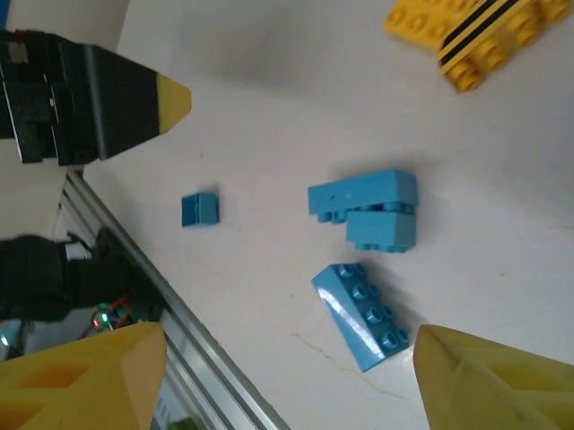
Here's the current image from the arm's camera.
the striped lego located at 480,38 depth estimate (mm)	176
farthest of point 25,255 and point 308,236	point 25,255
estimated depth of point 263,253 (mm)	306
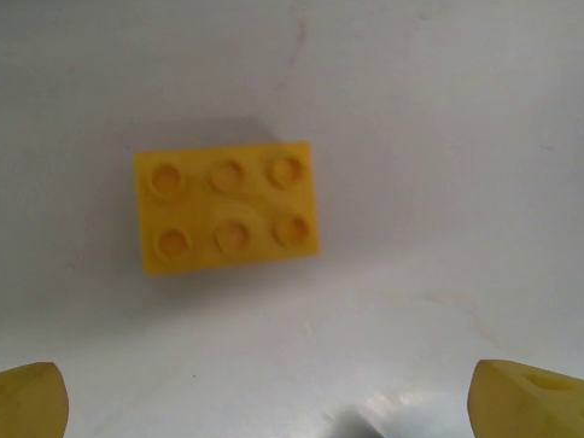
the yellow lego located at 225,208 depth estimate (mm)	123
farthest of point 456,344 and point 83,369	point 456,344
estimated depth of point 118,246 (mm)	135
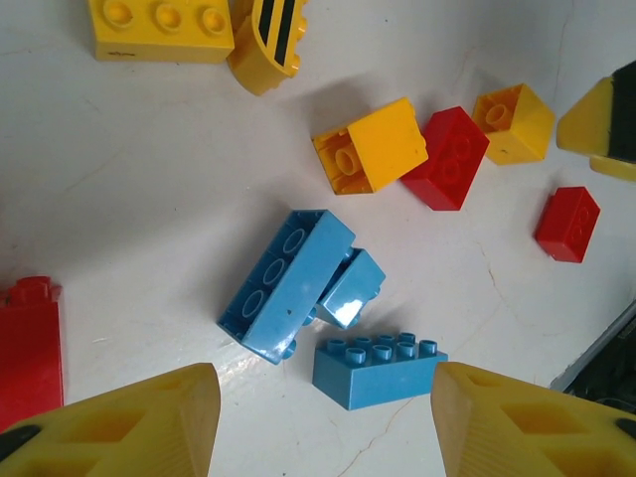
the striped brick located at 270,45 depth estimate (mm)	145
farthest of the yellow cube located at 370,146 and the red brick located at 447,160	red brick
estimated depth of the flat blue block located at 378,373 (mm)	180
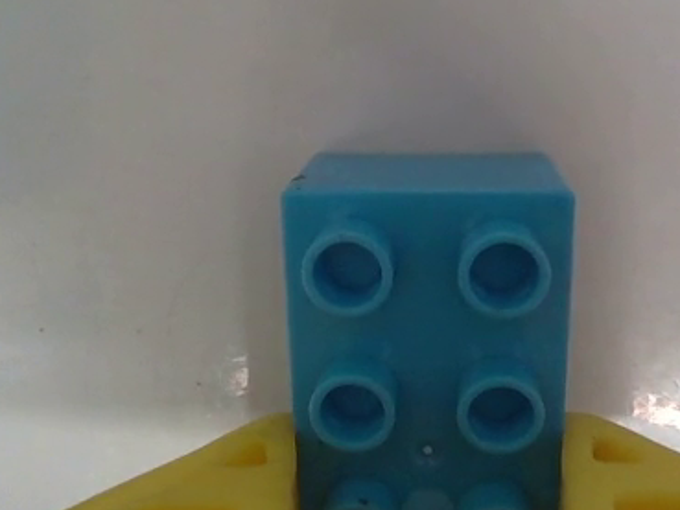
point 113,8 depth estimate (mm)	93
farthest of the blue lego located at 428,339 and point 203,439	point 203,439
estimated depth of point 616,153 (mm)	90
